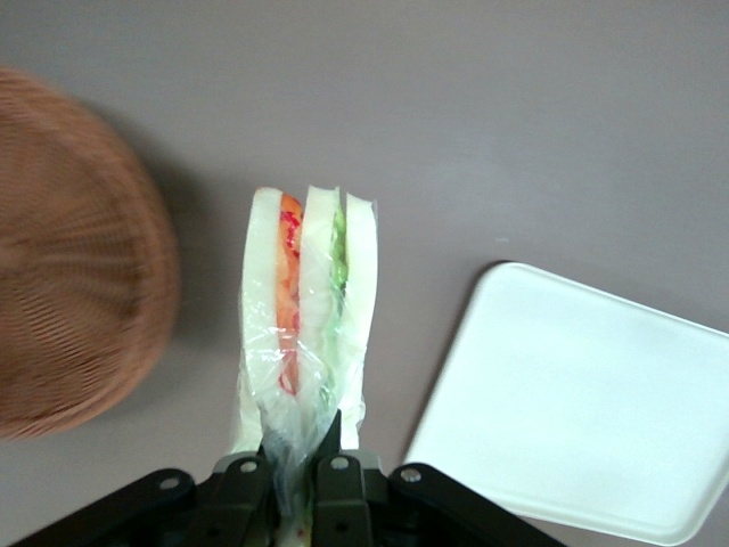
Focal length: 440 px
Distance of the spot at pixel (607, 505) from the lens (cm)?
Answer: 50.6 centimetres.
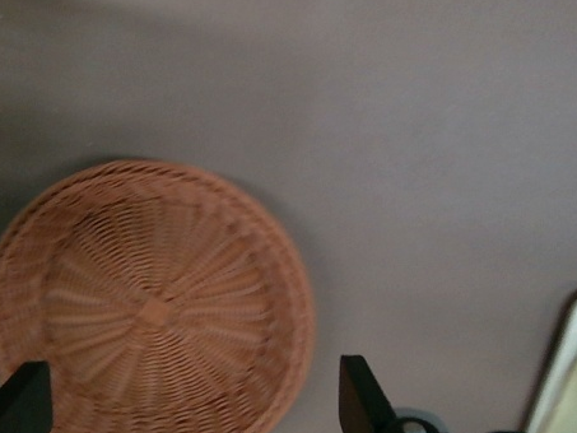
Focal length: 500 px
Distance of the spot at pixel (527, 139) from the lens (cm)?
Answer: 48.0 centimetres.
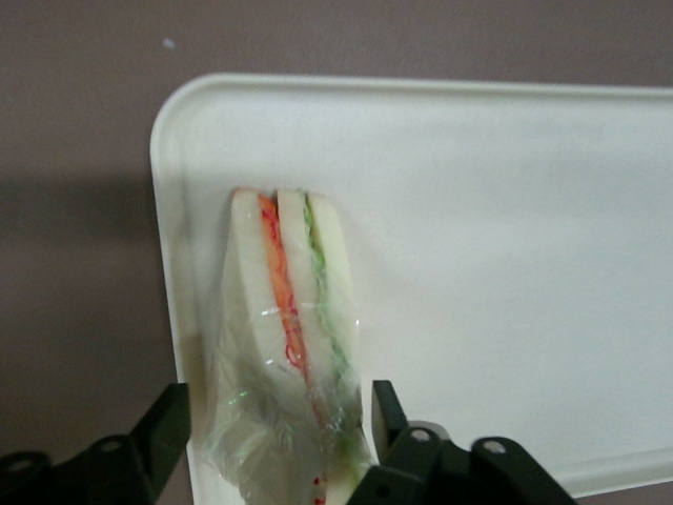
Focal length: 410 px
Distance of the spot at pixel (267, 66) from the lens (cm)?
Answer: 18.9 centimetres.
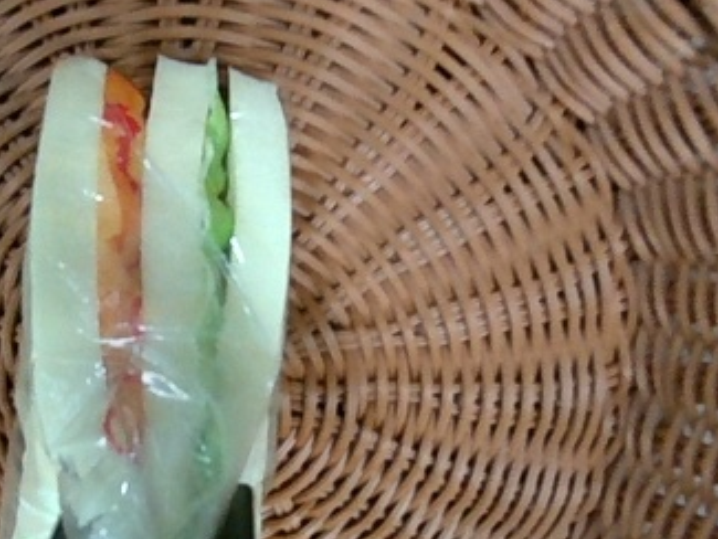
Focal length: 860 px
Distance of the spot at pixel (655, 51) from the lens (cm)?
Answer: 17.1 centimetres.
